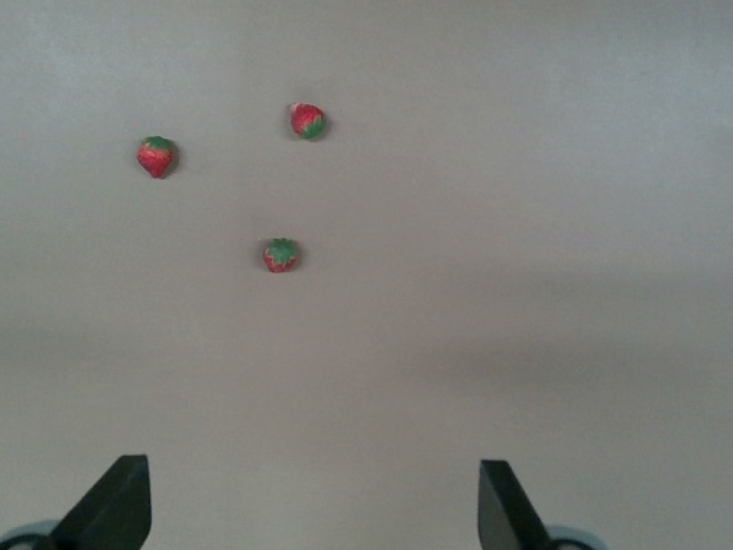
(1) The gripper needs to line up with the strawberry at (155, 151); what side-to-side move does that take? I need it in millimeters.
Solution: Left by 173 mm
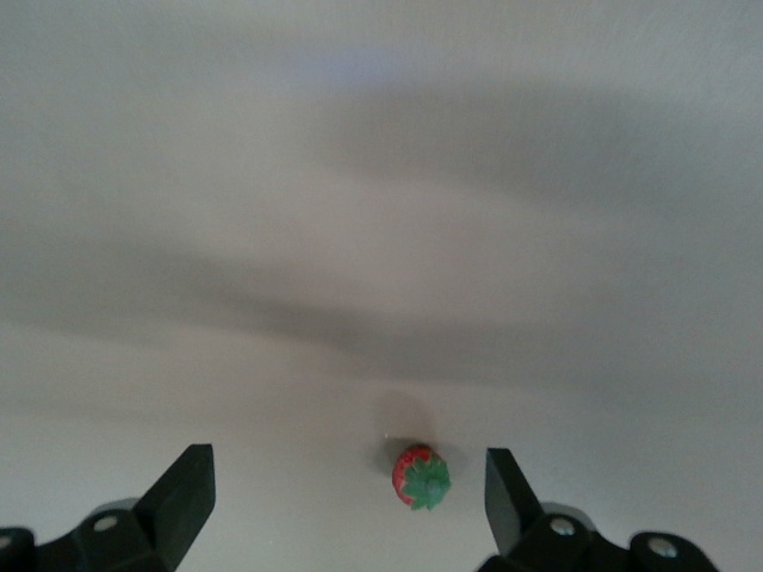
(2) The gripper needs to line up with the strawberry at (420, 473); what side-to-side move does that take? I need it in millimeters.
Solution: Right by 31 mm
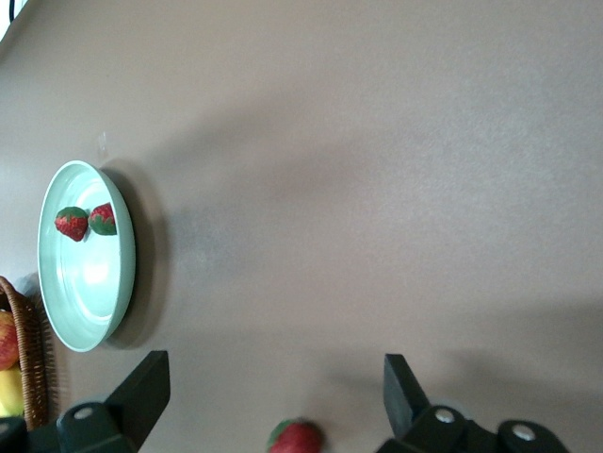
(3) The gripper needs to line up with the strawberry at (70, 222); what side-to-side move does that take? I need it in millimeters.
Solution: Left by 232 mm
